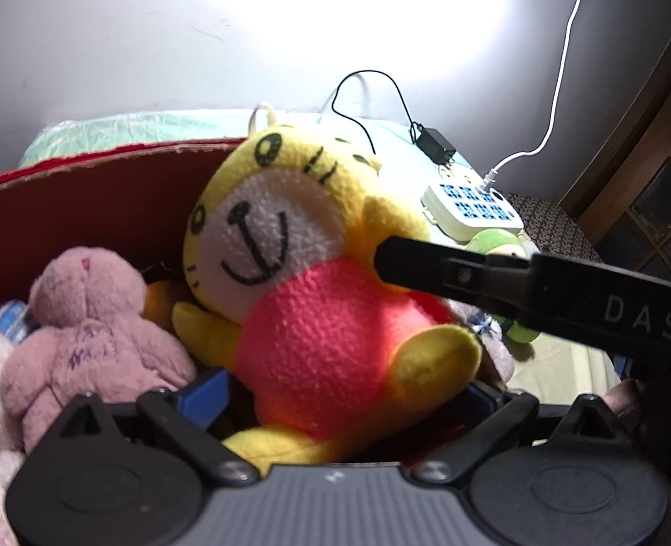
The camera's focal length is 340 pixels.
The surface at (186, 69) lies at roughly 39 cm from the camera.
The camera is separated from the surface at (272, 266) by 14 cm.
The camera sees the surface at (101, 235) at a depth of 17 cm.
The surface at (369, 167) lies at roughly 15 cm from the camera.
In the real scene, the surface at (88, 275) and the surface at (573, 357) are separated by 51 cm, point to point.
The surface at (88, 275) sits 13 cm from the camera.
